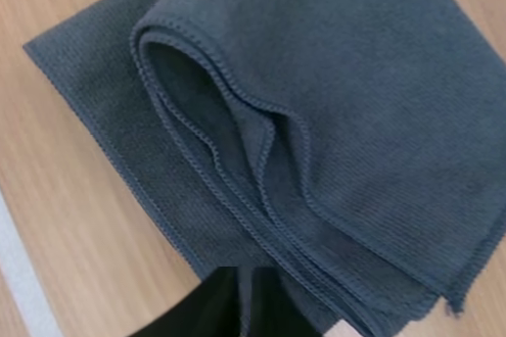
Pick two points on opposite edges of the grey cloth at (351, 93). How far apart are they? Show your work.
Physical span ≈ 18.1 cm
Edges: (166, 236), (459, 10)
Span in the image = sqrt((459 - 166)^2 + (236 - 10)^2) = 370 px
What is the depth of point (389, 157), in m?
0.19
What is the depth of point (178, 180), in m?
0.18
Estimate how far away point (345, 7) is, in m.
0.18
